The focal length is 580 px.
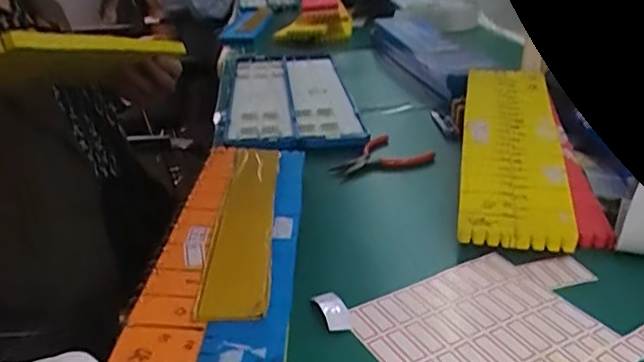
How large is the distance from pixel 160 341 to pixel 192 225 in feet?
0.457

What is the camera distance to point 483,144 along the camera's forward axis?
0.594m

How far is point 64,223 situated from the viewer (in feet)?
2.588

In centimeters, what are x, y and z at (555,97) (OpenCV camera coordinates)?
(28.5, -10.2, 70.8)

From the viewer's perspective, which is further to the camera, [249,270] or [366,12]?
[366,12]

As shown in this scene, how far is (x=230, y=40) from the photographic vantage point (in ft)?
4.076

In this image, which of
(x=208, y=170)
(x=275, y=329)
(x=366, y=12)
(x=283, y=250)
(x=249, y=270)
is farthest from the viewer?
(x=366, y=12)

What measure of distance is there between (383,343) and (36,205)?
0.536 m

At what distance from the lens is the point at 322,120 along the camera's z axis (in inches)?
29.74

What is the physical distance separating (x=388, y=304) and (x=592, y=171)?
31.6 centimetres

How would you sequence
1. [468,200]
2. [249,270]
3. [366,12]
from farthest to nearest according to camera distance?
1. [366,12]
2. [468,200]
3. [249,270]

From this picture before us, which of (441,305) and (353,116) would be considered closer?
(441,305)

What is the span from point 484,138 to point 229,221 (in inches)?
11.21

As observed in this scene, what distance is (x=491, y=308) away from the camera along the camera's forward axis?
1.356ft

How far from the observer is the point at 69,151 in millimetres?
687

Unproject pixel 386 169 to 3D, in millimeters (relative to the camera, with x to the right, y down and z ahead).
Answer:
(71, -13, 635)

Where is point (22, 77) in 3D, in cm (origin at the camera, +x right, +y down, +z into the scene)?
(-25.0, -8.6, 48.5)

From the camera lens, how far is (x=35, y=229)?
76.7 cm

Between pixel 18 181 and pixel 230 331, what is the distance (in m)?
0.454

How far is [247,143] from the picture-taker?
0.674m

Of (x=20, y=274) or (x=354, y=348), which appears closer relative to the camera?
(x=354, y=348)

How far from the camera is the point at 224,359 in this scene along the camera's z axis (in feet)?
1.109

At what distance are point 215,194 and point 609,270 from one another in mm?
343
